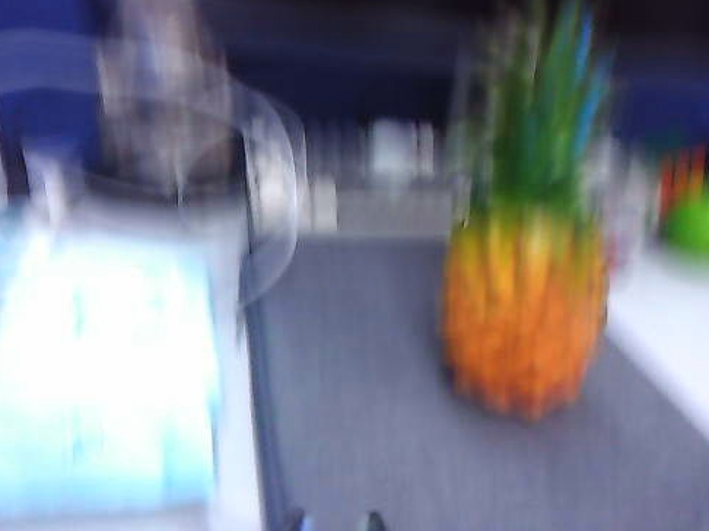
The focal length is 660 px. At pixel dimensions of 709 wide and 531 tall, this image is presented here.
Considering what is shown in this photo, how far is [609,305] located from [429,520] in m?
0.349

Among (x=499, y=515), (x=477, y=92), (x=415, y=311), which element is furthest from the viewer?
(x=477, y=92)

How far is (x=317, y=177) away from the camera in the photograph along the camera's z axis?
0.677 meters

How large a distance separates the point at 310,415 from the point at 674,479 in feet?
0.686

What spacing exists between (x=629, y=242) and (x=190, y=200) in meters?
0.415

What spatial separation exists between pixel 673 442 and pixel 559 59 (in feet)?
0.788

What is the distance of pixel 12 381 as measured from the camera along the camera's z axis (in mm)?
339

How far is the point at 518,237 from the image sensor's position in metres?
0.362

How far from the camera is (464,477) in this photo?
34.9cm

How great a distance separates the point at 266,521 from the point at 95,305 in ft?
0.559

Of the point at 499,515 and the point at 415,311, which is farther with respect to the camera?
the point at 415,311

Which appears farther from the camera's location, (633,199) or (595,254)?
(633,199)

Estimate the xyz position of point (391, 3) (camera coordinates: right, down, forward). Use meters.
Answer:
(0.032, -0.227, 0.571)

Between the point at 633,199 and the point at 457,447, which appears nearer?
the point at 457,447

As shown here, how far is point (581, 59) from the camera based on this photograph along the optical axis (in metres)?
0.342

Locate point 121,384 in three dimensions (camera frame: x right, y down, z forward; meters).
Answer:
(-0.118, 0.061, 0.350)

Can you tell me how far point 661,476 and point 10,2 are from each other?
2.175ft

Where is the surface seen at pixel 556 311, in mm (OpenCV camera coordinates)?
(112, 26, 362)

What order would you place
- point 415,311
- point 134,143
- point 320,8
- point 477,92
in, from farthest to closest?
point 477,92, point 134,143, point 320,8, point 415,311

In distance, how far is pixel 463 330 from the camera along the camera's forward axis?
388 mm

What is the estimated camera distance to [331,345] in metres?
0.454

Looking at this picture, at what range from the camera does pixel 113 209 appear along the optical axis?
625mm

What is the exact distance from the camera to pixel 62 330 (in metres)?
0.388
